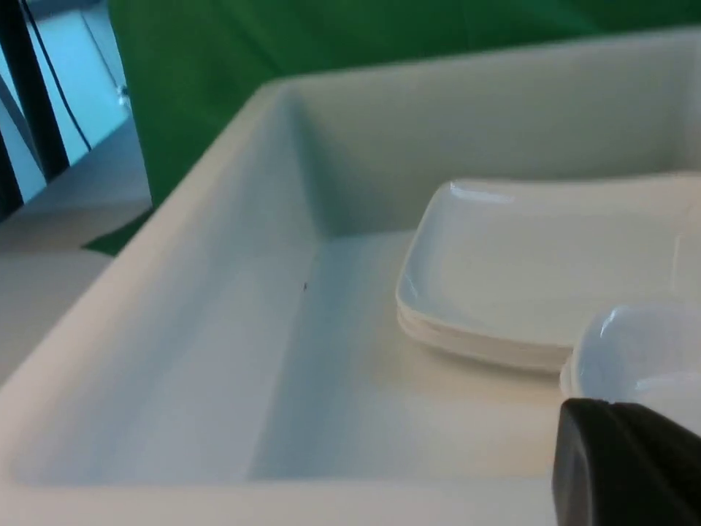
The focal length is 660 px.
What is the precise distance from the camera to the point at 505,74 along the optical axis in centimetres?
56.5

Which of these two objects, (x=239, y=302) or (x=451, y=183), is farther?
(x=451, y=183)

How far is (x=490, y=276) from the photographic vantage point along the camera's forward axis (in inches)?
18.85

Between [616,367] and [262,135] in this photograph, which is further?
[262,135]

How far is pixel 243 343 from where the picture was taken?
1.250 feet

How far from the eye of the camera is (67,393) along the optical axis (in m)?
0.214

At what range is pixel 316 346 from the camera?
476 millimetres

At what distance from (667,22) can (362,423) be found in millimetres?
458

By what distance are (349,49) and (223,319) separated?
35.6 cm

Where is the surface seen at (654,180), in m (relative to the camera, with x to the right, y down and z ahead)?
(0.252, -0.068, 0.546)

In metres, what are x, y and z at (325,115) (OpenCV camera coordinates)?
(-0.023, -0.133, 0.596)

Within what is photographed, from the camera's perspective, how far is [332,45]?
61.7 cm

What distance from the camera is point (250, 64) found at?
63.3 cm

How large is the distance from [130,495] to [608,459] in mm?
123

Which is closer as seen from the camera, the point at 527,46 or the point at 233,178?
the point at 233,178

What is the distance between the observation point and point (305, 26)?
61.3 cm

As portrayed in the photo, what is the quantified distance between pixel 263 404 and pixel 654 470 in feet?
1.090

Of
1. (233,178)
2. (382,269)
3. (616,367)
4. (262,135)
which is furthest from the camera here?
(382,269)

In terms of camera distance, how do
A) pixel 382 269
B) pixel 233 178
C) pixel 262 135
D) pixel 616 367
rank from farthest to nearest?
pixel 382 269, pixel 262 135, pixel 233 178, pixel 616 367

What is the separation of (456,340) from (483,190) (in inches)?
8.11

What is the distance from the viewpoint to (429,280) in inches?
18.55

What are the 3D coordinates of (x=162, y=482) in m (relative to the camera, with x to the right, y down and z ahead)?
(-0.075, 0.088, 0.265)
